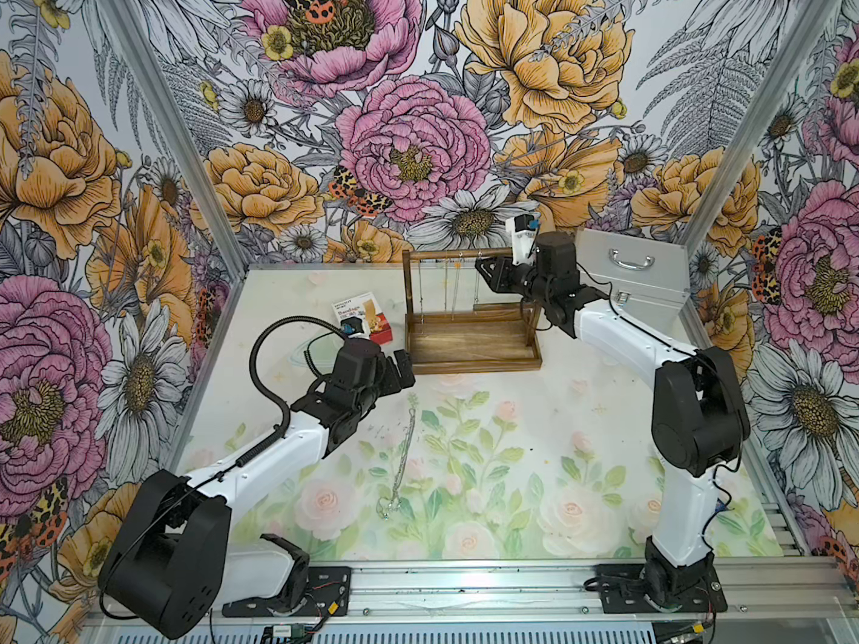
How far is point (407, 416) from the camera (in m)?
0.961
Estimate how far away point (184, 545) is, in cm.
42.0
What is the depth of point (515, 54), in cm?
86.8
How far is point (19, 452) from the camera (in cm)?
61.8
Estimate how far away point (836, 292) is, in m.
0.778
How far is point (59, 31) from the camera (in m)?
0.683
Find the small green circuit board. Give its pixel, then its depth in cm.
(274, 635), 73.1 cm
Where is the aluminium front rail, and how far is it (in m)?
(474, 609), 0.752 m
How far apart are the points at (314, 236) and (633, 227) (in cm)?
83.0
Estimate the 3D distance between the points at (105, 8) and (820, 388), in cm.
139.6
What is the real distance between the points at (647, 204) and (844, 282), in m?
0.455
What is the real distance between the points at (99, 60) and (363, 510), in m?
0.894
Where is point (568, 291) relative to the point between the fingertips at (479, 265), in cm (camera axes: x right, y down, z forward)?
12.7, 5.9, -19.4
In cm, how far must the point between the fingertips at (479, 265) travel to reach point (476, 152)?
27.8
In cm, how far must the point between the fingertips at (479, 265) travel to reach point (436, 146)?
29.4
